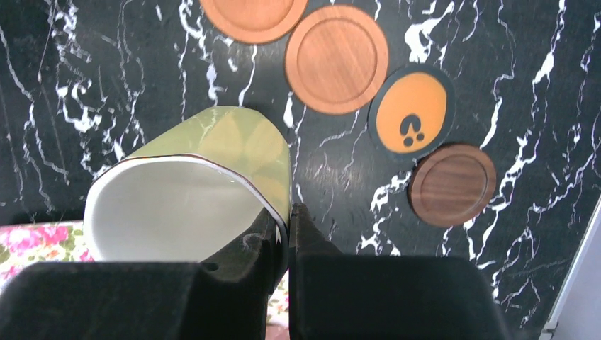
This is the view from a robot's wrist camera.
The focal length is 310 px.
From the camera's point of view, which is nearer: the point at (x=103, y=107) or the point at (x=243, y=266)?
point at (x=243, y=266)
From the camera's point of view, which is nearer: the point at (x=204, y=276) or the point at (x=431, y=69)?
point at (x=204, y=276)
From the camera's point of view, which is nearer: the point at (x=305, y=177) or the point at (x=332, y=279)?
point at (x=332, y=279)
Distance of the point at (x=321, y=184) from the lens? (Unit: inches)
12.0
